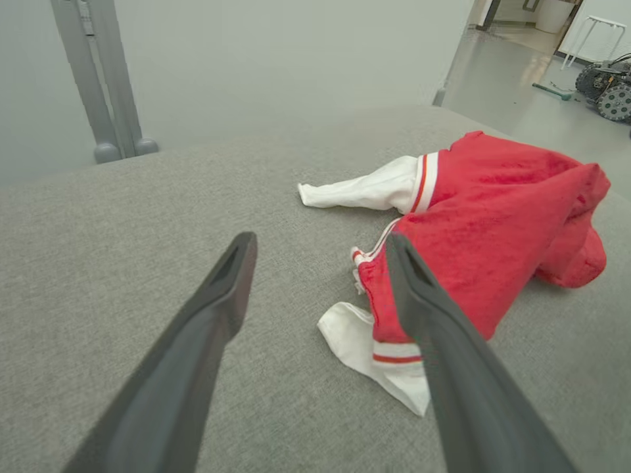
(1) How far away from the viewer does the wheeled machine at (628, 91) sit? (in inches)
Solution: 81.1in
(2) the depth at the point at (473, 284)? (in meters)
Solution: 0.194m
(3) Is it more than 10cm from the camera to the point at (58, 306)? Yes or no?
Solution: yes
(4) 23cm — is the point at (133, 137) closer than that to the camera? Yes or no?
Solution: no
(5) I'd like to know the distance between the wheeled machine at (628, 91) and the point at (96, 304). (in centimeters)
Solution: 309.4cm
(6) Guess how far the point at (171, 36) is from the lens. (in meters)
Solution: 0.511m
